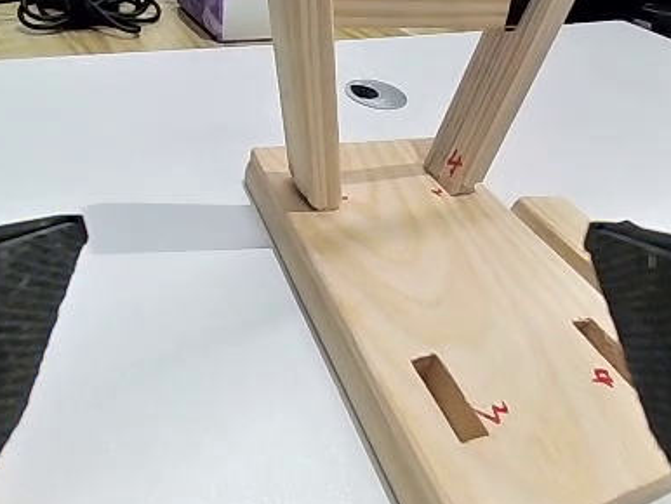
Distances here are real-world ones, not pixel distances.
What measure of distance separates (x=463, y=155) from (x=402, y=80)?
24.4cm

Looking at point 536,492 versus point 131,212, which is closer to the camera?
point 536,492

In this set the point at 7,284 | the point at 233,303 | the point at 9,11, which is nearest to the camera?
the point at 7,284

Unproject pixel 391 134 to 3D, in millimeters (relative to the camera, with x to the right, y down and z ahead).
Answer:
(48, -100, 437)

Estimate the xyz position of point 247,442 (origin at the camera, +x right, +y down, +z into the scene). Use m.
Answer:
(-0.034, 0.073, 0.209)

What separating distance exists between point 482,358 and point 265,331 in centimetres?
9.9

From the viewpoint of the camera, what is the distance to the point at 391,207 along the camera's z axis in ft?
0.992

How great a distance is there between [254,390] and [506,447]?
0.102 m

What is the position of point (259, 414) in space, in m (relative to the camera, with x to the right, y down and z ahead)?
(-0.031, 0.066, 0.218)

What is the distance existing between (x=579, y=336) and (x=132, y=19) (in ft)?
1.706

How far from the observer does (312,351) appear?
24.6 cm

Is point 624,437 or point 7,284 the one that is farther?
point 624,437

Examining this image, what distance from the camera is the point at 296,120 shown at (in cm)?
24.4

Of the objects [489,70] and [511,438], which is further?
[489,70]

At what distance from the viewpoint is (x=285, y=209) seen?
0.285 m

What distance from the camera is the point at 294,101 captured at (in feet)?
0.774

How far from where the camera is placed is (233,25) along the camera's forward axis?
20.76 inches

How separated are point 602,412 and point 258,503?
0.453ft

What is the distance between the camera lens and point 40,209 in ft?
0.945

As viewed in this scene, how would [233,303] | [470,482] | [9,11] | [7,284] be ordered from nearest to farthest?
[7,284]
[470,482]
[233,303]
[9,11]

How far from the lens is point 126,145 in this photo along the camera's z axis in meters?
0.351

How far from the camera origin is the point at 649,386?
8.0 cm
